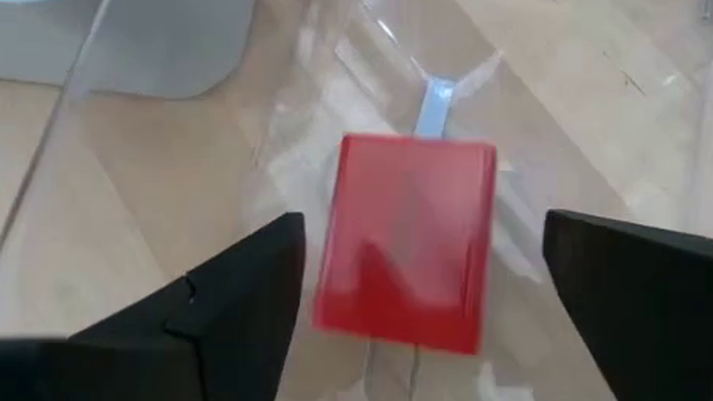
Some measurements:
Any idea how wide the red block is? Answer in a sentence. -> To fit around the red block, the fingers should spread 45 millimetres.
How much distance separates the camera from the red block? Answer in a sentence. -> The camera is separated from the red block by 137 millimetres.
